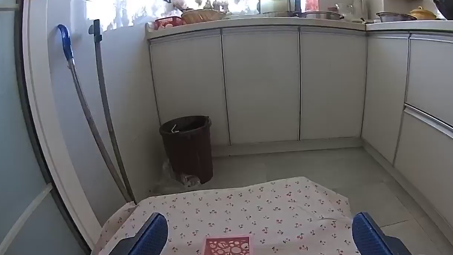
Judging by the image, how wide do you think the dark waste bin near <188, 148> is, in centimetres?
Close to 22.3cm.

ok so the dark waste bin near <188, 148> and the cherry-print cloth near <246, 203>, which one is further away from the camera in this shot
That would be the dark waste bin.

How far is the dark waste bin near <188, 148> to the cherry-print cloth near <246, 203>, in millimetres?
I'd say 547mm.

